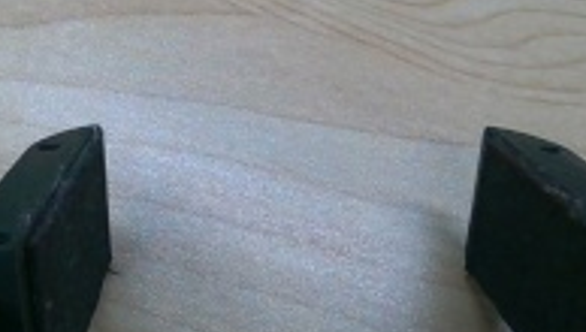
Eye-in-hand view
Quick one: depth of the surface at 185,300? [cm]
10.4

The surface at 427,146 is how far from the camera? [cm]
12.1

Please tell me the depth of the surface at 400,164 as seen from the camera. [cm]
11.9

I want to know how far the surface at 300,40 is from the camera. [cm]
13.0

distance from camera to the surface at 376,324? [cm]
10.5

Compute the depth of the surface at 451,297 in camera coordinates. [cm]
10.8

